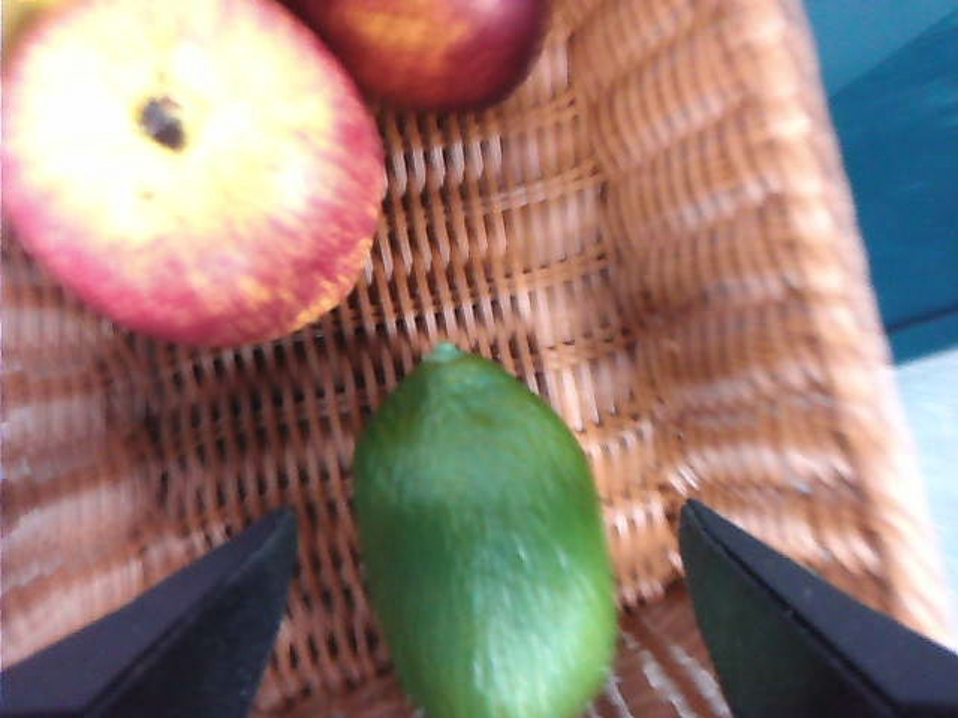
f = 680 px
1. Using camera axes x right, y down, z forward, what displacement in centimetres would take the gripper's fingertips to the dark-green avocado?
-0.2, 1.0, 1.0
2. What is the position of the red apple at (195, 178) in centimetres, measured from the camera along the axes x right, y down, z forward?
-5.2, -3.2, 11.9
